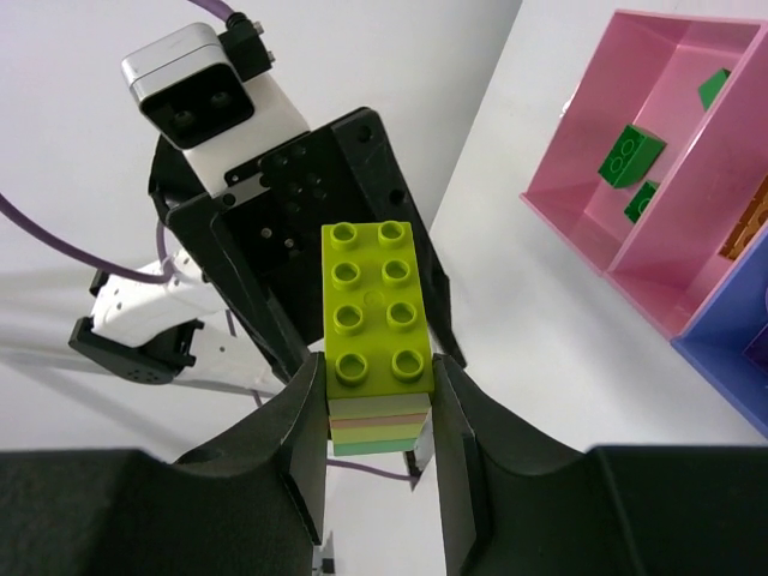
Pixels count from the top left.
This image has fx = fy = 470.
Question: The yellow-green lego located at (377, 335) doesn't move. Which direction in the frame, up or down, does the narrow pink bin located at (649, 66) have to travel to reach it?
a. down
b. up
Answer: a

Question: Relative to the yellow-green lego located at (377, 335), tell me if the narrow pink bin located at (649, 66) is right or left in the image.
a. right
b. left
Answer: a

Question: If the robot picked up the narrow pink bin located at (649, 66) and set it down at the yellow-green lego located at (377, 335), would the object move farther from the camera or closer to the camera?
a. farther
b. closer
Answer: b

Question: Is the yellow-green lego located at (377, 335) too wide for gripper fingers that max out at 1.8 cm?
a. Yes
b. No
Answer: a

